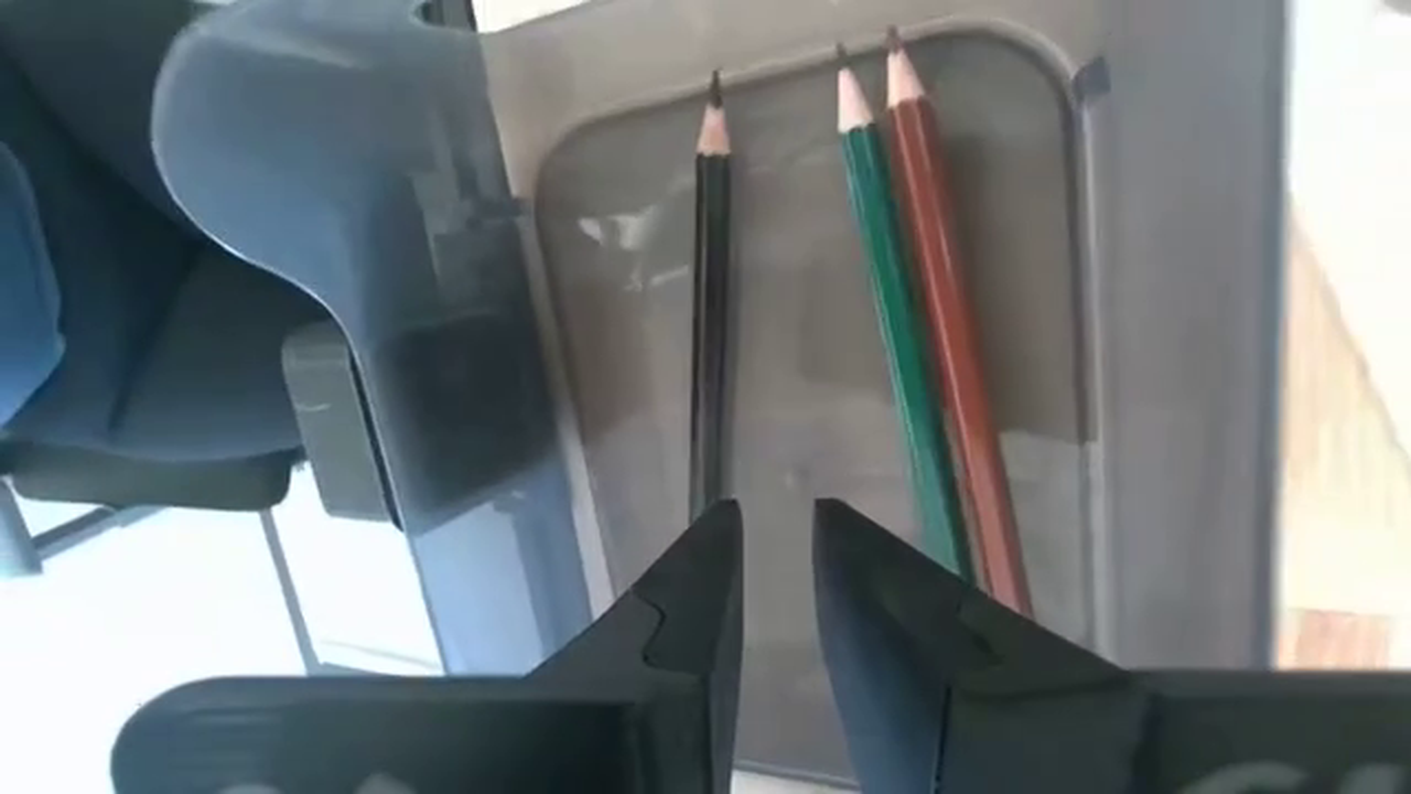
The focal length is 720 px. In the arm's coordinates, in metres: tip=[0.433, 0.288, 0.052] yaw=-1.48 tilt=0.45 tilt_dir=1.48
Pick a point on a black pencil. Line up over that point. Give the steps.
Black pencil: pixel (711, 309)
Where the gripper would land: (859, 430)
Offset right in the image ≈ -0.033 m
Offset up in the image ≈ 0.024 m
Image right, in the arm's axes = (cos(yaw), sin(yaw)) = (cos(-1.48), sin(-1.48)) = (0.091, -0.996)
Image up, in the arm's axes = (-sin(yaw), cos(yaw)) = (0.996, 0.091)
Move = offset right * image right + offset up * image up = -0.033 * (0.091, -0.996) + 0.024 * (0.996, 0.091) = (0.021, 0.035) m
Target = tip + move = (0.433, 0.288) + (0.021, 0.035) = (0.454, 0.323) m
Length of the move = sqrt(0.021^2 + 0.035^2) = 0.041 m
Lined up to begin with (within 0.02 m)? 0.041 >= 0.02, so no
